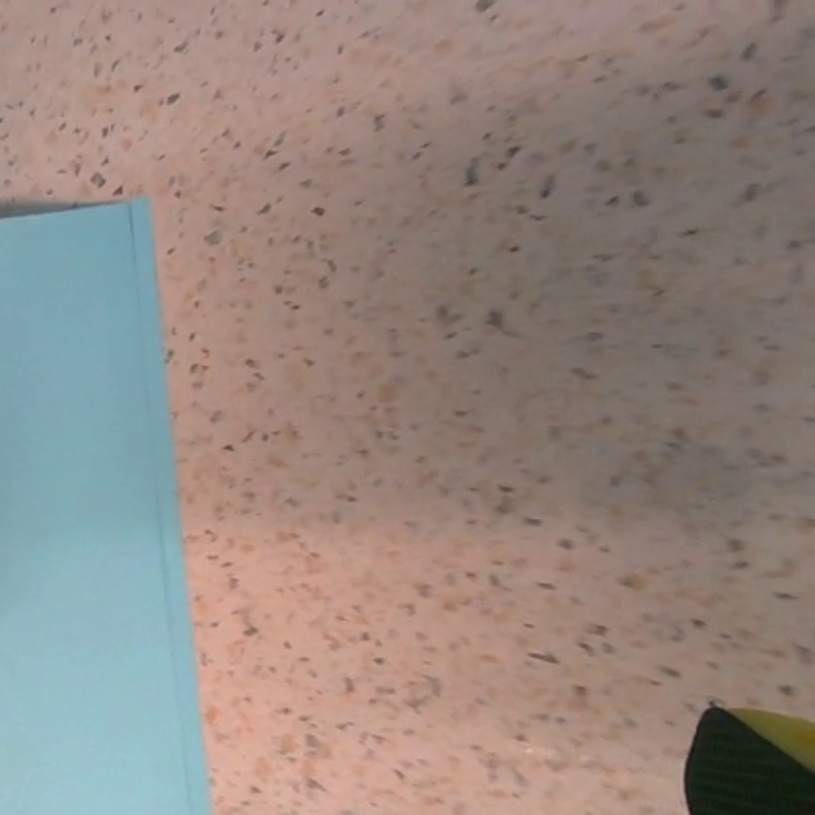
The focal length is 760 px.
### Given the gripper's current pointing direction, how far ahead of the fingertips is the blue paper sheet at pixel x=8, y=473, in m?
approx. 0.111 m

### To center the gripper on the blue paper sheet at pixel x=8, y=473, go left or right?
left

